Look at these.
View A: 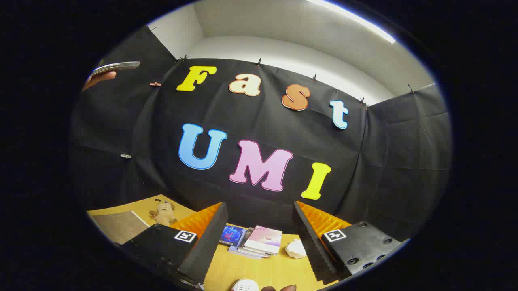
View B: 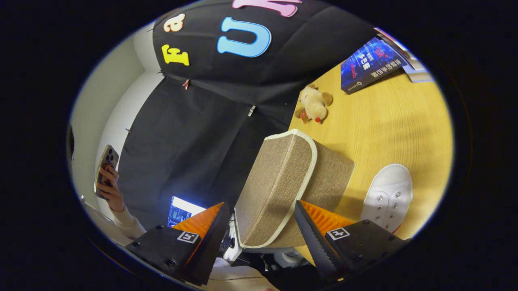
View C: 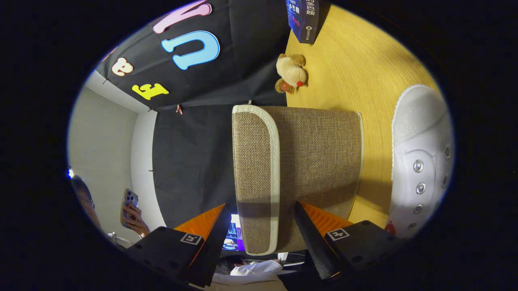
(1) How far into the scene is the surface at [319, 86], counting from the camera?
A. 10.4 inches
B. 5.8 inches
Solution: A
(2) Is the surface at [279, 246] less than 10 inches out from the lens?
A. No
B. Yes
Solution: B
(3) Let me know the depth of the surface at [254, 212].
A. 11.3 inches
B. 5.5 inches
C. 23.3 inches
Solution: B
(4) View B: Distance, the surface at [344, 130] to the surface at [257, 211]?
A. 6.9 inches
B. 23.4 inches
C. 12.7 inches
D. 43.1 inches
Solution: C
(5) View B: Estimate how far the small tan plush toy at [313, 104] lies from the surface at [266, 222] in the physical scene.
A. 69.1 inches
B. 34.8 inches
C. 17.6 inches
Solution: C
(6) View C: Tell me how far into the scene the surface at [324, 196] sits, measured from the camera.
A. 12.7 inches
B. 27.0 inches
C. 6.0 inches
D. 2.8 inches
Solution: C
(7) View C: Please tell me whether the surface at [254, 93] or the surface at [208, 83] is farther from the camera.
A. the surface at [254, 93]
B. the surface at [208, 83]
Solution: A
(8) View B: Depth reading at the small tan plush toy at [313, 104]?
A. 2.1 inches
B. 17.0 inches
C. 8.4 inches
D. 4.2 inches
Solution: B
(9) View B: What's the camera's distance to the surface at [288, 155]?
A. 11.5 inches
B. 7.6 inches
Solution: B
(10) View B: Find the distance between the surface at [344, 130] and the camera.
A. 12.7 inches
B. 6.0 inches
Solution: A
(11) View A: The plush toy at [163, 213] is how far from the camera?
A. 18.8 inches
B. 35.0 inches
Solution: A
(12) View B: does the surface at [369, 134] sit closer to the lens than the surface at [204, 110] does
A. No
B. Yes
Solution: B
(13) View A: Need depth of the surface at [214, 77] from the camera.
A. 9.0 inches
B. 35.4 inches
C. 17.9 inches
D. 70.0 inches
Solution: B
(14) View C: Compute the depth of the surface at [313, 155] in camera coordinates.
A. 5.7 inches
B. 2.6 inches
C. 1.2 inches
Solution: A
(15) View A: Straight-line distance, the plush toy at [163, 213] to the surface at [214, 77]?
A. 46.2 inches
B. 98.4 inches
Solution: A
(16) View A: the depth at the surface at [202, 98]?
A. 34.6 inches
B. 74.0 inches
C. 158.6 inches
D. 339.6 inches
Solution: A
